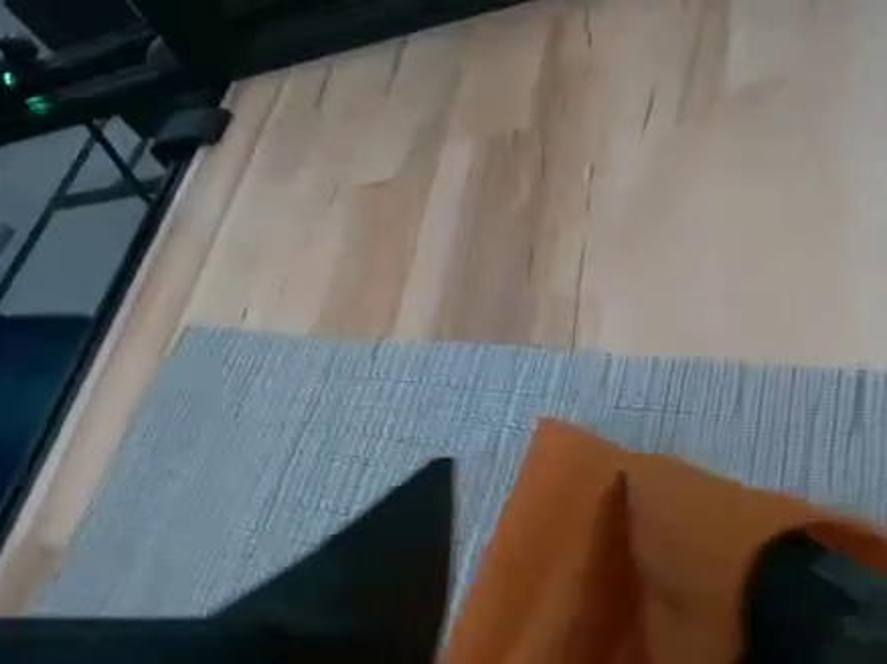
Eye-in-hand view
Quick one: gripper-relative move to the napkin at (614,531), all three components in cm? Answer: Right 2.5 cm, then down 5.1 cm, then forward 5.8 cm
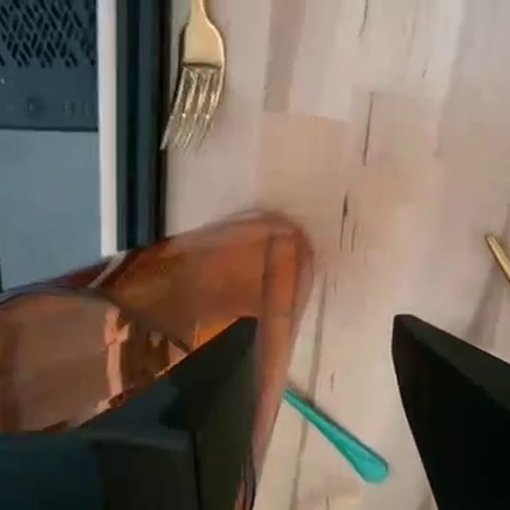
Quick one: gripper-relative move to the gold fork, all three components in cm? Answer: Left 5.7 cm, then up 6.2 cm, then forward 15.5 cm
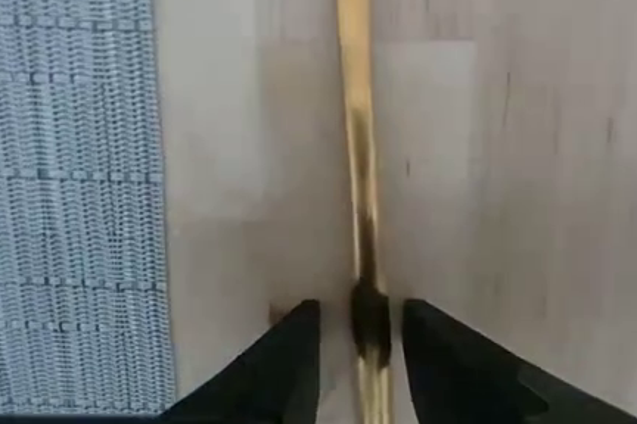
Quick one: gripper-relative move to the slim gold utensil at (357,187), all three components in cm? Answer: Left 0.1 cm, then up 2.9 cm, then forward 0.4 cm
